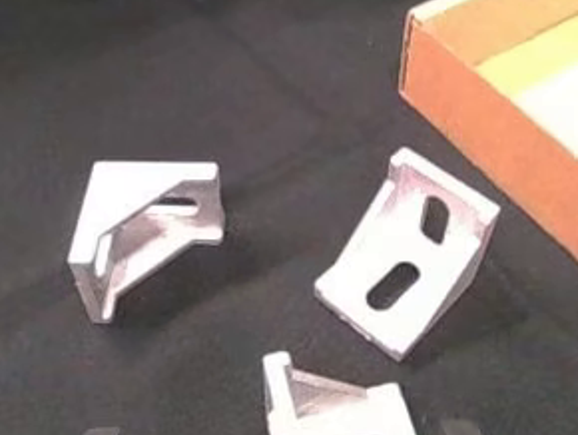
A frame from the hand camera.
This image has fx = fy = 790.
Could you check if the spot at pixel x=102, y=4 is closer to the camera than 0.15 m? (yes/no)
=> no
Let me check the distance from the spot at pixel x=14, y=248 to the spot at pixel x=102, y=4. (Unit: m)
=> 0.133 m
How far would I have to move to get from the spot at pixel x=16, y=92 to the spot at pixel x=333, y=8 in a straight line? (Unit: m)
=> 0.142 m
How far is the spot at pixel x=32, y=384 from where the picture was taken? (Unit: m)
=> 0.239 m
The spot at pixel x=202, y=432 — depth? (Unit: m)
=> 0.232 m
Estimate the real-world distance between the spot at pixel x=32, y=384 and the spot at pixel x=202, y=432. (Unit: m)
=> 0.055 m
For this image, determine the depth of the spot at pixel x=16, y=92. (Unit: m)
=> 0.313 m
